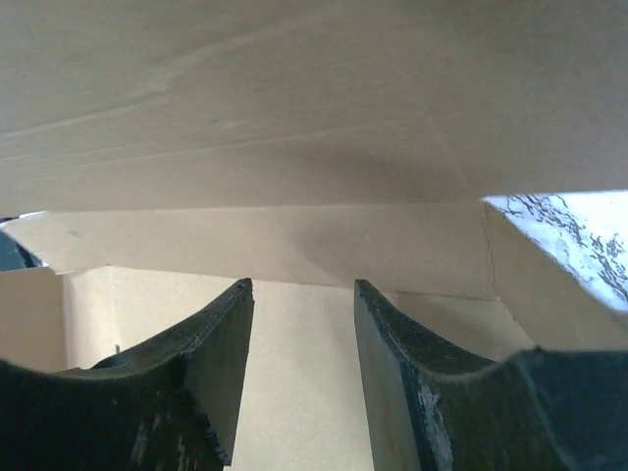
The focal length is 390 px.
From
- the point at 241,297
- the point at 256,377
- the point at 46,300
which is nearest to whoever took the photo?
the point at 241,297

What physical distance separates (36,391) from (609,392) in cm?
5.5

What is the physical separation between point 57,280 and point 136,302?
0.09 meters

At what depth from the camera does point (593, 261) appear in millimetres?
142

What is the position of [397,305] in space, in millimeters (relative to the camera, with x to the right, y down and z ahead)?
(38, 32, 182)

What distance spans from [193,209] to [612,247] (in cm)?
18.2

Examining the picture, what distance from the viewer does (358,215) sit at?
0.541 feet

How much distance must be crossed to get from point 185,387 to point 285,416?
0.16m

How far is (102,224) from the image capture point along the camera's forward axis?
9.25 inches

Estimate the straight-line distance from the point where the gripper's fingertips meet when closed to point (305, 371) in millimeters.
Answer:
79

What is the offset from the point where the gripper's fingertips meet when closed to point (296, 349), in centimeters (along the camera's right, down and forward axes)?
(-0.5, 4.1, 6.1)

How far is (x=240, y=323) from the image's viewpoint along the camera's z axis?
4.93 inches

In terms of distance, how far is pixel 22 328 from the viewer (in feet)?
0.96

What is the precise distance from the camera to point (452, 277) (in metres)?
0.17

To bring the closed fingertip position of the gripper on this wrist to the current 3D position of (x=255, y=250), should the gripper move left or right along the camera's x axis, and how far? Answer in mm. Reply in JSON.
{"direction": "left", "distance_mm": 27}

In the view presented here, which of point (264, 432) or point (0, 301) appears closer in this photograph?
point (264, 432)

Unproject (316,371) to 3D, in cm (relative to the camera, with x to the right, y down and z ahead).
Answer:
(0.0, 7.1, 20.5)

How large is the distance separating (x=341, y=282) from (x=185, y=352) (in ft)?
0.40

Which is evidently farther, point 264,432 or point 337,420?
point 264,432

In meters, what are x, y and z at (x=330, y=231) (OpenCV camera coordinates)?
(0.006, -0.003, 0.177)

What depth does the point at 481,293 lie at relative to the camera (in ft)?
0.54

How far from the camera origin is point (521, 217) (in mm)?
153

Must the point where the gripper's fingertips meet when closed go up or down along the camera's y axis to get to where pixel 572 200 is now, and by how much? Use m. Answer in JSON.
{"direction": "up", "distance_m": 0.034}

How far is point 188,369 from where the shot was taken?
77mm

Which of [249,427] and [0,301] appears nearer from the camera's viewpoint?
[249,427]

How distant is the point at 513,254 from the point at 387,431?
104 millimetres

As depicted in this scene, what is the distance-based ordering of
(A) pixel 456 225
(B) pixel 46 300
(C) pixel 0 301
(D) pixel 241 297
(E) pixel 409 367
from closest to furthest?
(E) pixel 409 367 < (D) pixel 241 297 < (A) pixel 456 225 < (C) pixel 0 301 < (B) pixel 46 300
